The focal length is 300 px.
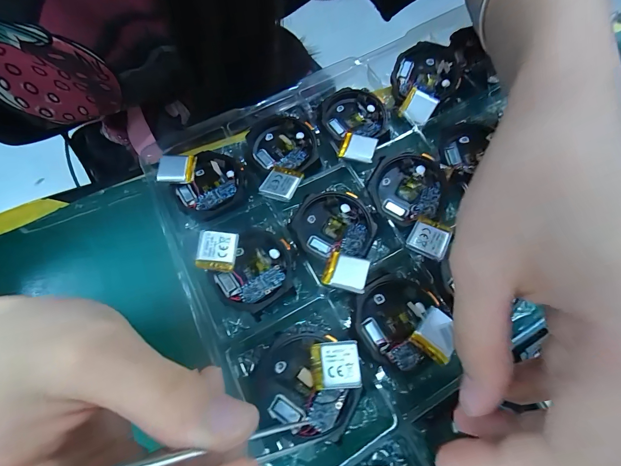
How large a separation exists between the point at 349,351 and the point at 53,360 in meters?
0.115

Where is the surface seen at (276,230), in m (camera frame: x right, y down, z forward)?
(-0.021, -0.001, 0.191)

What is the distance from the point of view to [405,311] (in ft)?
0.568

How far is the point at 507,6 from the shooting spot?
15.3cm

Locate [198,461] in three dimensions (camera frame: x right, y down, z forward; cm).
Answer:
(-3.2, 6.5, 8.5)

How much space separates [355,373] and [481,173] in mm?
105

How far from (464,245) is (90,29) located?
25.6 centimetres

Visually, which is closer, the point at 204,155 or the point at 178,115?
the point at 204,155

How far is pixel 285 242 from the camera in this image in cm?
18.4

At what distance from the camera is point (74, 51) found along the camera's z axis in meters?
0.199

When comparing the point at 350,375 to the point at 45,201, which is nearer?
the point at 350,375

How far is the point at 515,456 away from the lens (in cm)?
8.4

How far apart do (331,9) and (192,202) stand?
12.33 inches

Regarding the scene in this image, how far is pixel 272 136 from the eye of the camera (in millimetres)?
224

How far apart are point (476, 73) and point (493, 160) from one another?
16.4cm

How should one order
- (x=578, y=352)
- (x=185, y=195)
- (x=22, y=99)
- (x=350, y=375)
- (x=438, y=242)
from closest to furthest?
(x=578, y=352) → (x=350, y=375) → (x=438, y=242) → (x=185, y=195) → (x=22, y=99)

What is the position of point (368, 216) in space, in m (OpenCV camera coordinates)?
(0.037, -0.010, 0.192)

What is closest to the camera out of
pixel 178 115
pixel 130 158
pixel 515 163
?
pixel 515 163

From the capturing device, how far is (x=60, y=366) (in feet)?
0.285

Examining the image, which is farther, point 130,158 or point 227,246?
point 130,158

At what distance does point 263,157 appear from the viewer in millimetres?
213

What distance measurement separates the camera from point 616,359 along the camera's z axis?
0.069m

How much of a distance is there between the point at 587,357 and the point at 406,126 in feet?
0.598
